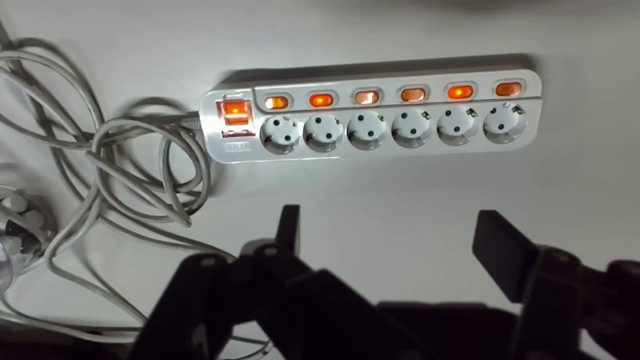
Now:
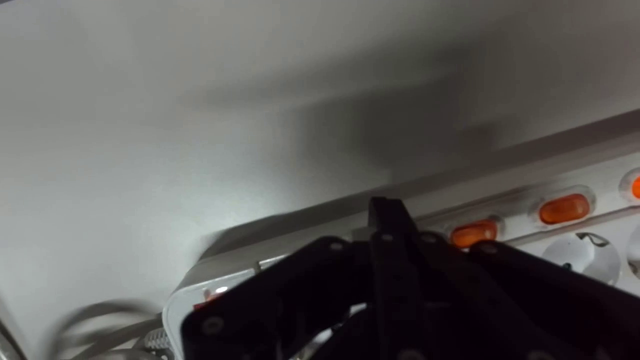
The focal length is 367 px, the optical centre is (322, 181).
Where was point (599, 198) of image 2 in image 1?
[431, 93]
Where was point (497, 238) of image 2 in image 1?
[377, 102]
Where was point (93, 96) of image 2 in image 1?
out of view
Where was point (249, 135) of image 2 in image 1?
[263, 15]
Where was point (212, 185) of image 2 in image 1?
[236, 40]
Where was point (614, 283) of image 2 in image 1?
[427, 140]
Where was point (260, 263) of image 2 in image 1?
[255, 88]
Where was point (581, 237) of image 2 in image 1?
[418, 111]
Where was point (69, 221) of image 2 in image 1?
[147, 41]
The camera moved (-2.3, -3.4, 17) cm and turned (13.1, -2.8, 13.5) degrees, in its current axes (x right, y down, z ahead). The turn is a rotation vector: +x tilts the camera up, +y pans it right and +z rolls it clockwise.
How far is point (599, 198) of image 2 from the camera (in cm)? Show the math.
Match in image 1: (431, 93)
Lens distortion: small
With the camera's turn undone = (431, 93) rotated by (-13.1, 2.8, -13.5) degrees = (433, 153)
Parallax in x = 433 - 599 = -166 px
Pixels from centre = 433 - 322 = 111 px
Depth = (focal length * move right - pixels from centre * move ahead) / parallax = (367 * (-2.3) - 111 * 17) / (-166) = (-844.1 - 1887) / (-166) = -2731.1 / (-166) = 16.5 cm
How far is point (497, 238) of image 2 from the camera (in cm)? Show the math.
Match in image 1: (377, 102)
Lens distortion: small
With the camera's turn undone = (377, 102) rotated by (-13.1, 2.8, -13.5) degrees = (384, 174)
Parallax in x = 384 - 497 = -113 px
Pixels from centre = 384 - 322 = 62 px
Depth = (focal length * move right - pixels from centre * move ahead) / parallax = (367 * (-2.3) - 62 * 17) / (-113) = (-844.1 - 1054) / (-113) = -1898.1 / (-113) = 16.8 cm
